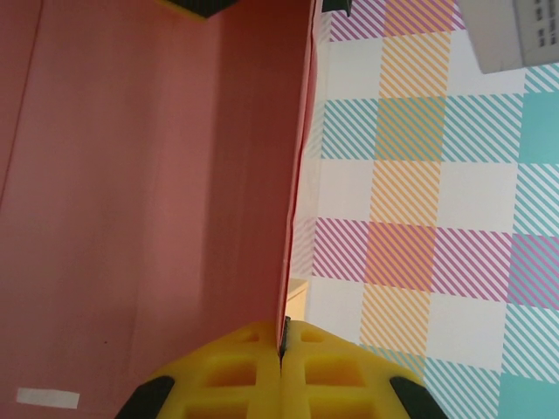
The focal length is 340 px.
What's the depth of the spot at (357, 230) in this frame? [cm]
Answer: That's 49.2 cm.
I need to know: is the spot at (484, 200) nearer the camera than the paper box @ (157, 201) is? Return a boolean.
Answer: False
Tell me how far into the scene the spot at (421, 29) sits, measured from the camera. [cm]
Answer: It's 46.5 cm away.
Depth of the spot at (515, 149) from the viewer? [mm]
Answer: It's 426 mm away.
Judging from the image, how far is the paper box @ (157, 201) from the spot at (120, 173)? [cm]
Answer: roughly 1.4 cm
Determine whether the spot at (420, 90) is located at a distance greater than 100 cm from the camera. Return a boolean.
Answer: False
